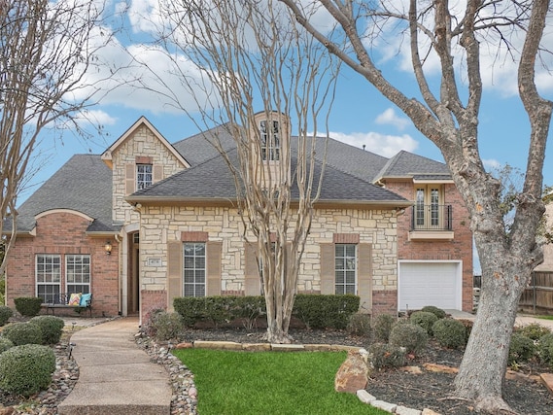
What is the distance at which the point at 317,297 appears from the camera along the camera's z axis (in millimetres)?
10820

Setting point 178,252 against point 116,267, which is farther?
point 116,267

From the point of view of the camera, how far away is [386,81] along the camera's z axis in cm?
697

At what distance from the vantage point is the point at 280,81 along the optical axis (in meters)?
9.43

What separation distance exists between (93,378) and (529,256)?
5955 millimetres

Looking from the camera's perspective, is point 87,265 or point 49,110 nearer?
point 49,110

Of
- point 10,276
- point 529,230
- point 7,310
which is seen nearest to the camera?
point 529,230

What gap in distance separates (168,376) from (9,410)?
6.90 feet

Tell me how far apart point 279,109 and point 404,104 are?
3.20 m

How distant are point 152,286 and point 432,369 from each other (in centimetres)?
713

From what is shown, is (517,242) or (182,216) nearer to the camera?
(517,242)

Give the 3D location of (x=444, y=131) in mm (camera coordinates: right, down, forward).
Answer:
(2244, -1012, 6371)

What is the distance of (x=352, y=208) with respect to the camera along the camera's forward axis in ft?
40.2

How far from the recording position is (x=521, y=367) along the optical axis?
7.42 metres

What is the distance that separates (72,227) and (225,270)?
5.75m

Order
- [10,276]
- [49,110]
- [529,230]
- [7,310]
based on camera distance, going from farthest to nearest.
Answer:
[10,276] > [7,310] > [49,110] > [529,230]

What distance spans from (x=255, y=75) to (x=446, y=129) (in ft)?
14.4

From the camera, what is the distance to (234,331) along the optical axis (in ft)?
33.6

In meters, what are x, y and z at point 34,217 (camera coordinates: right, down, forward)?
(-7.59, 0.30, 14.68)

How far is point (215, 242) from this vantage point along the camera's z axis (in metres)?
11.8

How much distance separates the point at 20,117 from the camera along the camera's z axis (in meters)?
8.53

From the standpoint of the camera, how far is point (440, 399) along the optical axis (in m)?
5.64

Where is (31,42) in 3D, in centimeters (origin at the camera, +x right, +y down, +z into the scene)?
(-442, -298, 845)
